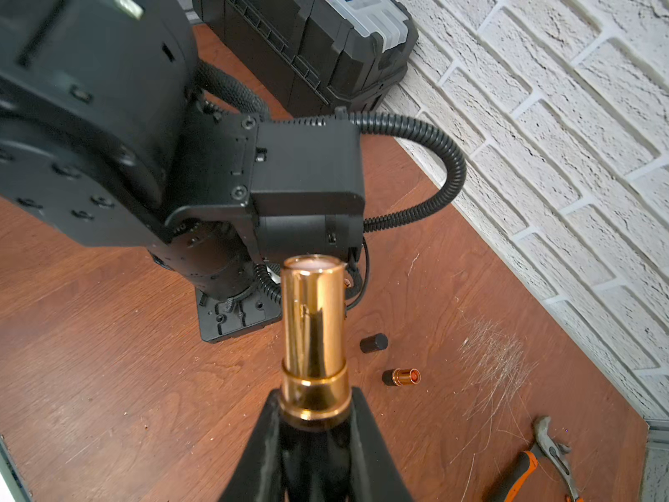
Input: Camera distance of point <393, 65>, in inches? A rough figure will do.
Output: Its depth is about 19 in.
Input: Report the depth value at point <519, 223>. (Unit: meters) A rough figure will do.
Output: Estimated at 0.56 m.
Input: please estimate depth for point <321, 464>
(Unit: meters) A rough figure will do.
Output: 0.07 m from the camera.
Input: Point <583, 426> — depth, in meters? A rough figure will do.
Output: The depth is 0.50 m.
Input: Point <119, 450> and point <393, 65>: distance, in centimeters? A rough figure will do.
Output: About 62 cm, straight-line.
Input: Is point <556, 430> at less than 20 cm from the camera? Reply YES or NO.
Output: NO
